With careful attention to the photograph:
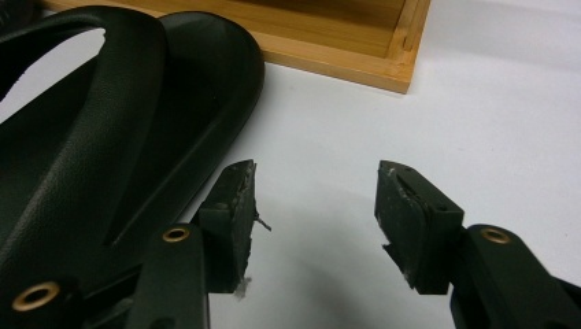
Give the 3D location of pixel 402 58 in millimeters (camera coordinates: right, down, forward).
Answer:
(76, -72, 202)

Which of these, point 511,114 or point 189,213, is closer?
point 189,213

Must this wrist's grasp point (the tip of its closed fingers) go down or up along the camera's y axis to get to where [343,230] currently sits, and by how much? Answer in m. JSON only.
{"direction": "down", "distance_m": 0.025}

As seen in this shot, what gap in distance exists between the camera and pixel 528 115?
18.2 cm

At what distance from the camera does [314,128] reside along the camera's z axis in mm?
178

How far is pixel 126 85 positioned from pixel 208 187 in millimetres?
59

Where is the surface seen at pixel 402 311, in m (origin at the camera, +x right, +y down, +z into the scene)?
(0.045, 0.059, 0.119)

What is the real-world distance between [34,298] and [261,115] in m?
0.145

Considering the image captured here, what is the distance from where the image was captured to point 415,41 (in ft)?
0.702

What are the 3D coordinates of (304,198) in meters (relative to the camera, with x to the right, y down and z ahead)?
(0.007, 0.017, 0.150)

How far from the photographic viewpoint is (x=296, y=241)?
13.7cm

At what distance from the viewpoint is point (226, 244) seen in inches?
2.71

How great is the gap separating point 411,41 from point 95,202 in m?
0.210

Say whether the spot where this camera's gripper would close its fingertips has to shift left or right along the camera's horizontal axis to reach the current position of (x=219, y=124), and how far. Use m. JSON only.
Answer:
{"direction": "left", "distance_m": 0.045}

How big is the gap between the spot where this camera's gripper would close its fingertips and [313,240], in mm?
38

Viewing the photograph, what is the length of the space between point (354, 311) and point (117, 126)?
0.386ft

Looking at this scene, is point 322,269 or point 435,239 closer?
point 435,239

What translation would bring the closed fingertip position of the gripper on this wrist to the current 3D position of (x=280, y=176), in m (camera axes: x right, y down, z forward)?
(-0.014, 0.000, 0.046)

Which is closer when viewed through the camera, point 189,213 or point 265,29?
point 189,213

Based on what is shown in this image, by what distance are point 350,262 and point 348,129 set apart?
0.260ft

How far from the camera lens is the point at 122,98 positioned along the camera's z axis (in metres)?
0.117

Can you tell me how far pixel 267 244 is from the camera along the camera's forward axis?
0.447 feet

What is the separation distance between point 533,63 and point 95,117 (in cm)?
27.3

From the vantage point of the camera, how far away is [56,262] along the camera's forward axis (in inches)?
3.15

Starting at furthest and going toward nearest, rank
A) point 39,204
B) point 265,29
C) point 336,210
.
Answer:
point 265,29 > point 336,210 > point 39,204

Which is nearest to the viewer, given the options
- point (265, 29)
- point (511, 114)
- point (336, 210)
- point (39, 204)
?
point (39, 204)

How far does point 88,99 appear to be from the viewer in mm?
115
